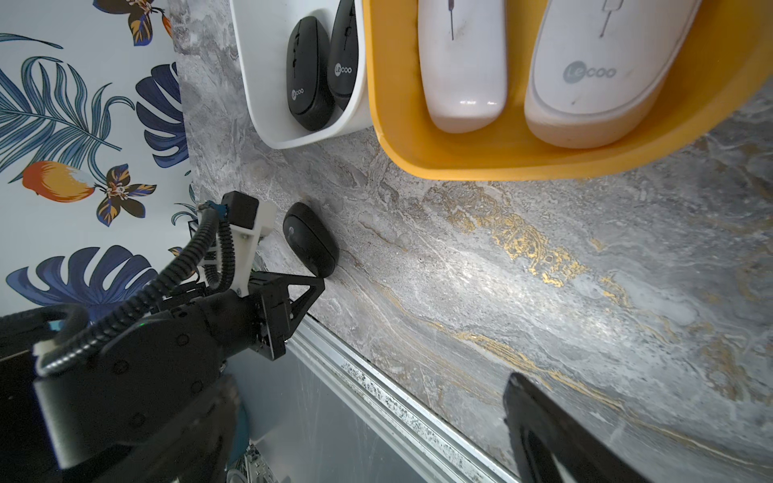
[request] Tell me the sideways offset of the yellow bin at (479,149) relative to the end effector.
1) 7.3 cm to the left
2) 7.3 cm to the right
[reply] 2
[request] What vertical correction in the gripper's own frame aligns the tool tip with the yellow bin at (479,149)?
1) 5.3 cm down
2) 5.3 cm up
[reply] 2
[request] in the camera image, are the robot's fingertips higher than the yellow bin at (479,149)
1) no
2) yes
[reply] 1
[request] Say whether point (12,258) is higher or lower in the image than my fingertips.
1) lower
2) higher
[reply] 2
